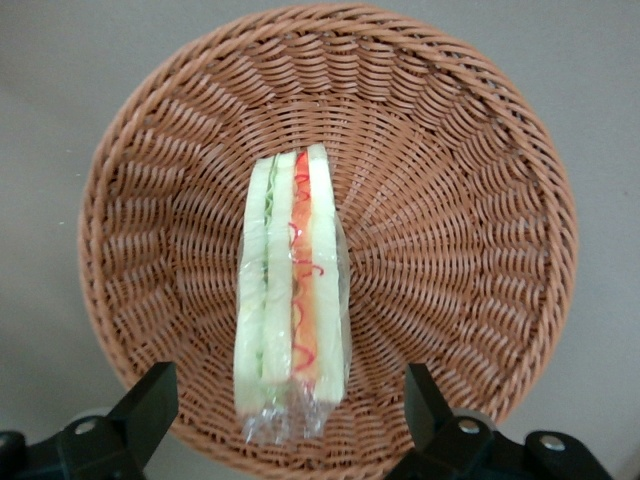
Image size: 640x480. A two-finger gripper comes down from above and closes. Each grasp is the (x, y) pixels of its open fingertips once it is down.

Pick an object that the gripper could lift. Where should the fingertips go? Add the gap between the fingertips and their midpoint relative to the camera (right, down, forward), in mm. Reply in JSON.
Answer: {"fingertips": [[211, 322], [374, 314]], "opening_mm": 80, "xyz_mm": [-15, 36, 189]}

